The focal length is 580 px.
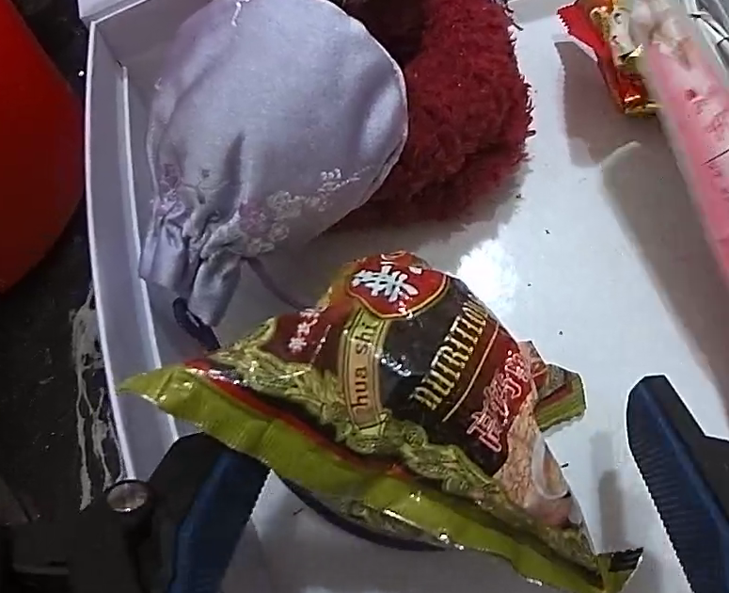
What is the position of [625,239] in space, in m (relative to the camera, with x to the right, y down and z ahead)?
(0.080, -0.016, 0.164)

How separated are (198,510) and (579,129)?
6.46 inches

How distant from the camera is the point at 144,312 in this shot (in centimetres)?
13.8

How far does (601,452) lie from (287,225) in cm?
10.1

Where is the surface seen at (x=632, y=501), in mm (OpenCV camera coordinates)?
(70, 58, 138)

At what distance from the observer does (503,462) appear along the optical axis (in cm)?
9.5

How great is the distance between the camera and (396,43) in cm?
14.2

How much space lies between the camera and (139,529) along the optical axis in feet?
0.251

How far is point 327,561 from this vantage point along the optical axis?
0.476ft

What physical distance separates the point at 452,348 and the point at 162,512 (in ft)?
0.177

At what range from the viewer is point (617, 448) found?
144 mm

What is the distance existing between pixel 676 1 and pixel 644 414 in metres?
0.123

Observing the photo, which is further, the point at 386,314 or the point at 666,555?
the point at 666,555

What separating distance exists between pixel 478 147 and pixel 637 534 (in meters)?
0.114

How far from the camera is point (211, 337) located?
152 mm

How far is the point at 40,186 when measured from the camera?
0.177m

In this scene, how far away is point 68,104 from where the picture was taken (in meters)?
0.188

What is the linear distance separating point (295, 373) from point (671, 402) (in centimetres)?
6.9

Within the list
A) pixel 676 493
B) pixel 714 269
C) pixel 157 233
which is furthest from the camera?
pixel 714 269

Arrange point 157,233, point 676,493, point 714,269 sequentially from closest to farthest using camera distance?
point 676,493
point 157,233
point 714,269

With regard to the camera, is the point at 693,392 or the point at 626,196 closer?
the point at 693,392

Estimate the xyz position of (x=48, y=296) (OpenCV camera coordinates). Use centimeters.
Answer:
(-11.8, 0.3, 19.2)

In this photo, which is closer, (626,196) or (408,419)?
(408,419)
